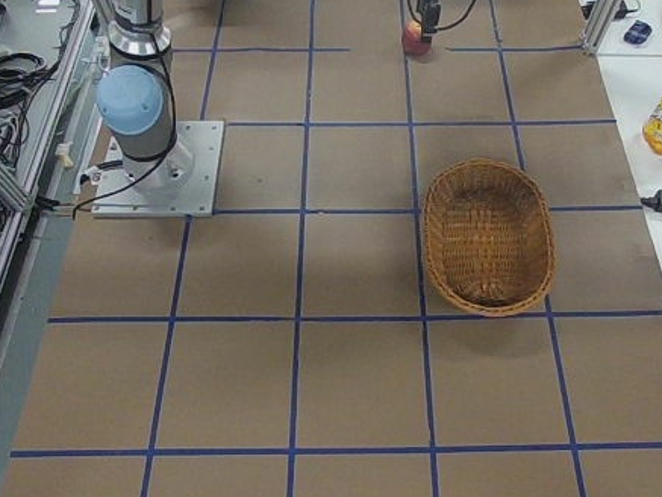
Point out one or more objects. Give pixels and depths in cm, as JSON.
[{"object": "dark checkered pouch", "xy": [638, 32], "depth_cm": 152.0}]
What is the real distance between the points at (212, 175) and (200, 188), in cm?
4.5
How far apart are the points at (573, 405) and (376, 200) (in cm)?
54.6
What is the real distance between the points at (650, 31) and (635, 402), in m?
1.077
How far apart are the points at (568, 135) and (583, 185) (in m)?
0.137
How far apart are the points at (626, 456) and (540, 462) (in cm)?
14.5
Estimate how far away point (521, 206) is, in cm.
114.9
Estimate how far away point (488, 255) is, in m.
1.107
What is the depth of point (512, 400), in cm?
98.2
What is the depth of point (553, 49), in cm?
141.0
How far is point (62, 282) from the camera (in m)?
1.101
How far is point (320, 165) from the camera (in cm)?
123.5
